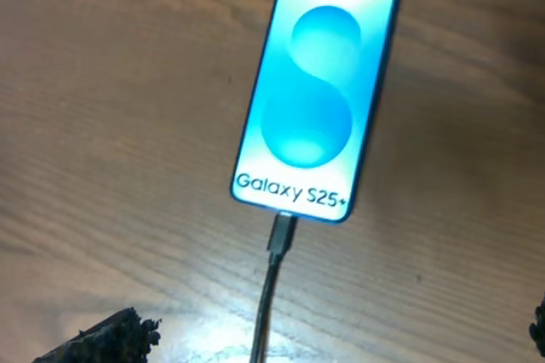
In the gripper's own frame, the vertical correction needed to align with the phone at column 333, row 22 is 2.7 in up.
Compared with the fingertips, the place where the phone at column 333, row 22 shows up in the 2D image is higher.
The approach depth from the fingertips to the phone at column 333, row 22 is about 7.5 in.
